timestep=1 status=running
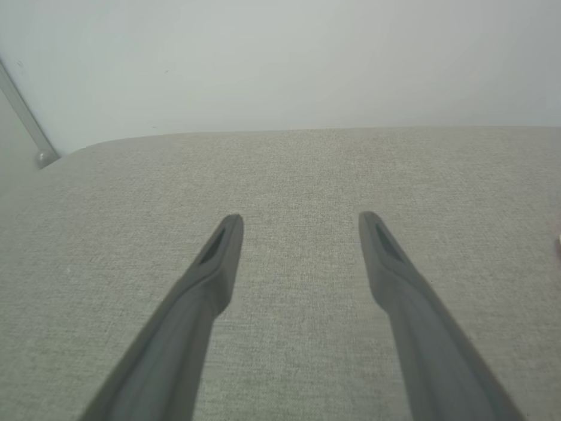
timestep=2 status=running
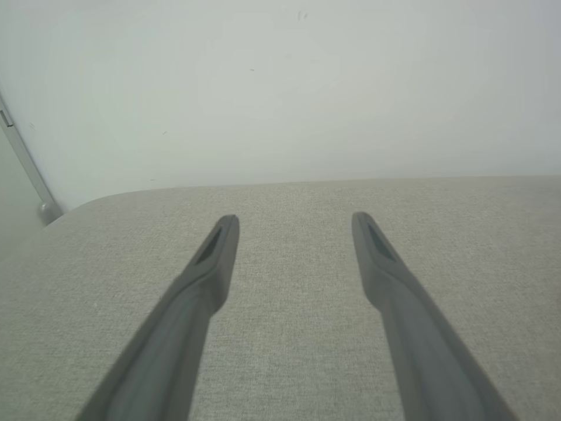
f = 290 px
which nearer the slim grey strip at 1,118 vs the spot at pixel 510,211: The spot at pixel 510,211
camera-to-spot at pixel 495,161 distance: 24.0 inches
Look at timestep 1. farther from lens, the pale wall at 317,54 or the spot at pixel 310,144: The pale wall at 317,54
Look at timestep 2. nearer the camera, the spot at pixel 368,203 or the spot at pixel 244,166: The spot at pixel 368,203
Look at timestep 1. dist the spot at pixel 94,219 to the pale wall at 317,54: 16.7 inches
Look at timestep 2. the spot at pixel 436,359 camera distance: 2.1 inches
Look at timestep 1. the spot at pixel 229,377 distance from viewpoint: 6.1 inches
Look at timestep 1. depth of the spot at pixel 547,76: 17.7 inches
